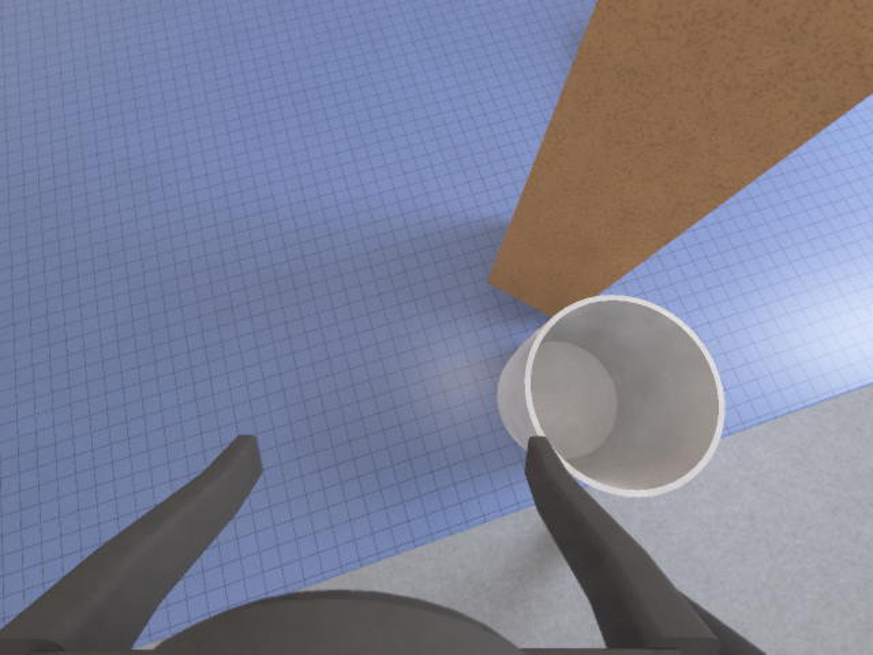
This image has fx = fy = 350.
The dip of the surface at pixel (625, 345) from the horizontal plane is 88°.
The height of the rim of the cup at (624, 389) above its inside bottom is 9 centimetres.
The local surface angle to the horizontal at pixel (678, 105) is 90°.
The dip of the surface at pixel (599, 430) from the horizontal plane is 1°.
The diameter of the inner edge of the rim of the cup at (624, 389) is 8 centimetres.
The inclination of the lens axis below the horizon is 76°.
